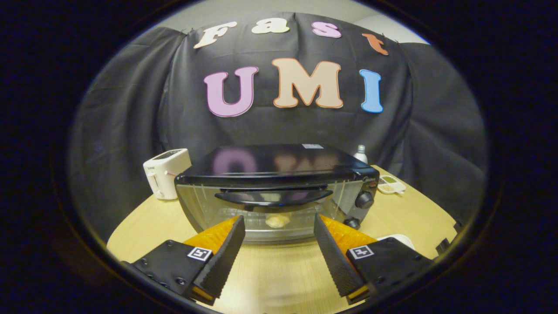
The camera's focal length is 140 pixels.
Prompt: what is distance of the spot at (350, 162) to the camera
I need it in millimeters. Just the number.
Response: 233

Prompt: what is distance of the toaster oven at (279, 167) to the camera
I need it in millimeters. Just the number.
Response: 210

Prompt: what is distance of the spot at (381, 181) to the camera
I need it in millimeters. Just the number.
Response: 492

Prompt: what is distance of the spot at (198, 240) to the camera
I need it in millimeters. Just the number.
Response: 82

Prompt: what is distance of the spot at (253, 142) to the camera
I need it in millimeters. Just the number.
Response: 694

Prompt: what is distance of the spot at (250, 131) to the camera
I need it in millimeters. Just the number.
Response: 674

